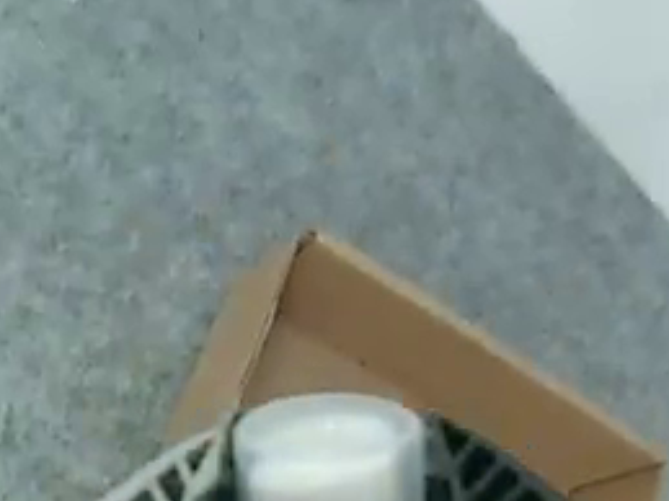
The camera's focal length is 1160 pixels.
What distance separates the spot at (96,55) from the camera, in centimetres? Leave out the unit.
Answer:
35.2
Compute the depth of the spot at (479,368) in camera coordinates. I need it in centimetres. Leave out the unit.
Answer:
36.3
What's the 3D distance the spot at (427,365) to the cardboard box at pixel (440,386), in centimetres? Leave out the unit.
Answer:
1.0
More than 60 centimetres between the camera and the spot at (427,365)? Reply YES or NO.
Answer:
NO
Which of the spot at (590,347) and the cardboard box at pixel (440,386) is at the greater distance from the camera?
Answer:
spot at (590,347)
